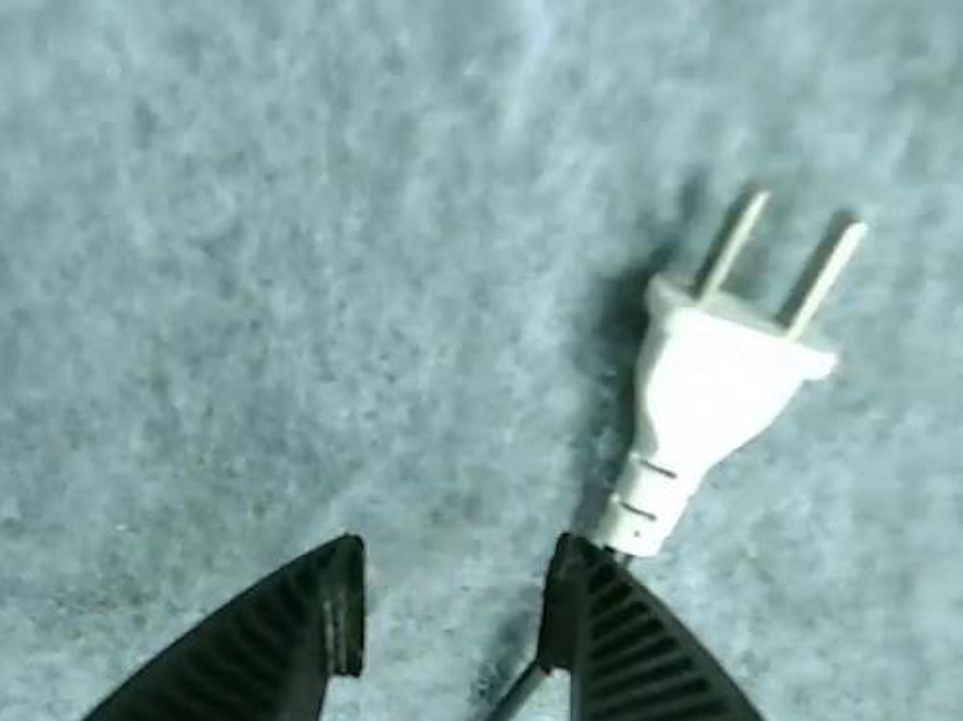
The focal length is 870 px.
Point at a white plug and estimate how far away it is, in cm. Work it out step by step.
Location: (720, 366)
Endpoints: (639, 359), (794, 393)
Size in the image = √((794 − 639)² + (393 − 359)²) = 159 px
Physical size ≈ 2.0 cm
Depth = focal length × physical size / size in the image = 870 × 2.0 / 159 = 10.9 cm
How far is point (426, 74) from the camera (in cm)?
10.7
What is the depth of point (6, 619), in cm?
14.3
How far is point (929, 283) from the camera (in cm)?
11.8
